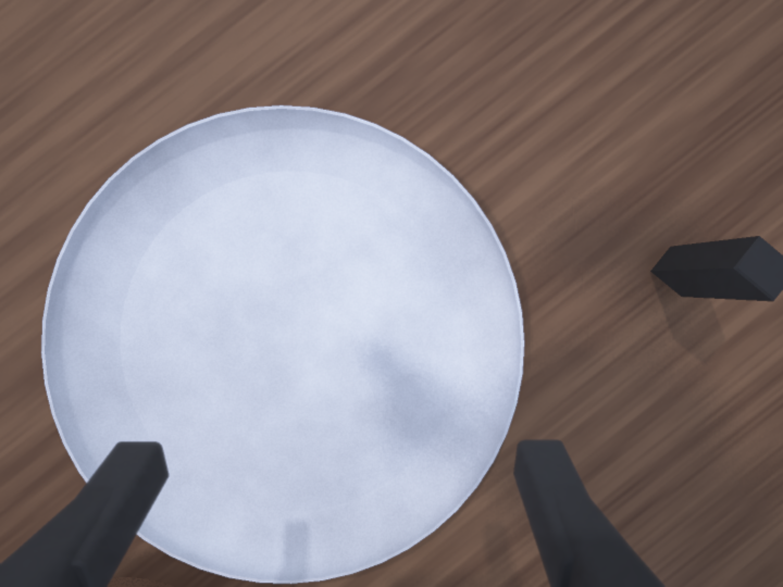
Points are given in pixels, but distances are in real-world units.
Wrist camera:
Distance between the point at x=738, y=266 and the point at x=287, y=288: 7.1 in
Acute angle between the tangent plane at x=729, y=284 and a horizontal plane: 90°
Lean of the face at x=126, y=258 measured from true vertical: 71°
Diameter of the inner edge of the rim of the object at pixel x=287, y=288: 7.9 in
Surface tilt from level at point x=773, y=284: 0°
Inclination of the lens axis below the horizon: 88°
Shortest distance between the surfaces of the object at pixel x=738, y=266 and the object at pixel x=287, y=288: 2.8 in
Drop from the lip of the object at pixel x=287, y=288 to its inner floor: 0.7 in
